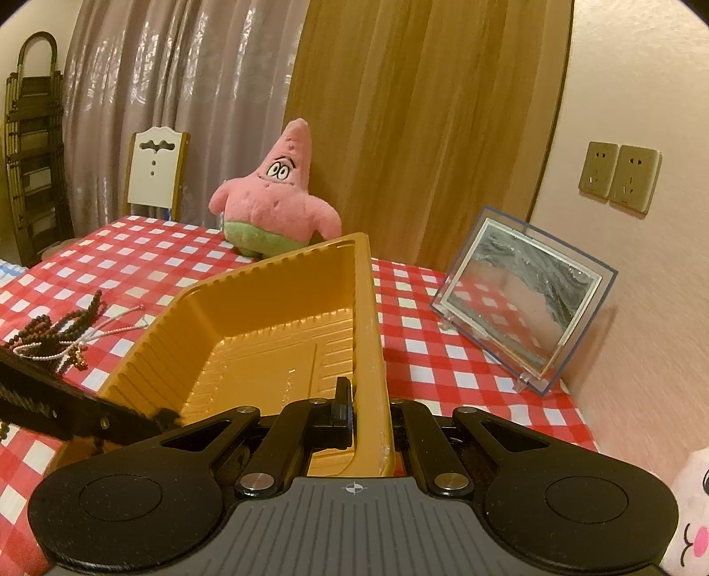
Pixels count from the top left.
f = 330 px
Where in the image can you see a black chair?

No black chair in view

Judge whether the spot at (370, 226) lies more than 32 cm away from the camera.

Yes

Please report the distance between the lens and the spot at (395, 309). (Unit: cm)

47.6 cm

Give me the range from the camera to the chair. (Unit: cm)

126.8 cm

Locate the pink star-shaped plush with one point.

(278, 199)

Is it the spot at (442, 222) or the yellow ribbed plastic tray at (248, 310) that's farther from the camera?

The spot at (442, 222)

